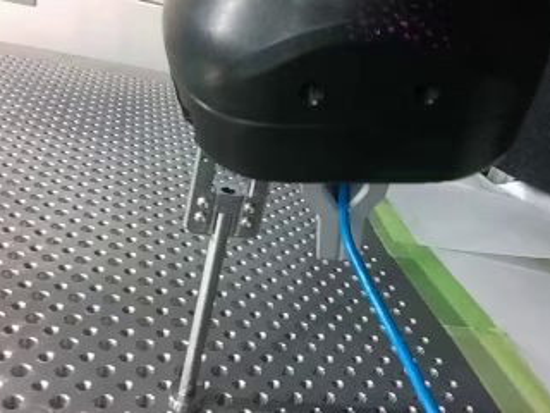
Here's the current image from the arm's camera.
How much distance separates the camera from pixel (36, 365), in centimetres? 27.1 cm
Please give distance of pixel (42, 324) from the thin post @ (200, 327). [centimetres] 10.7 cm
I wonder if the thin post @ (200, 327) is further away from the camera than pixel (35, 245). nope
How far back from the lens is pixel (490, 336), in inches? 15.2 in
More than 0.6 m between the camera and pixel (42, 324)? nope
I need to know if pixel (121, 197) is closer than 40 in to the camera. yep
